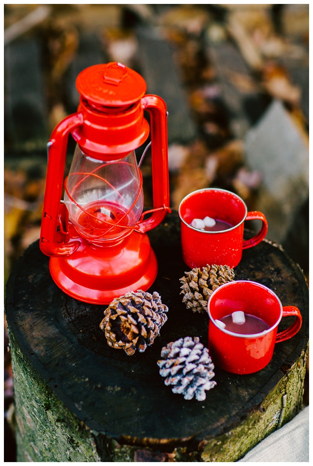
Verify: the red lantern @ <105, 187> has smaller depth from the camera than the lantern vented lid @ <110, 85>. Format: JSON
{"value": false}
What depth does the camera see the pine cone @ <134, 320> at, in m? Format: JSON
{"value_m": 0.651}
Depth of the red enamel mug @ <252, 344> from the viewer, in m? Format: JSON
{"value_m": 0.622}
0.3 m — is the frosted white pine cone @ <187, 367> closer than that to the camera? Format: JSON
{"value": false}
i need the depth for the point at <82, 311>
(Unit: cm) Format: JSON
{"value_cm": 71.4}
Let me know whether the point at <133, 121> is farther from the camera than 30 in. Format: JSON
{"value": false}
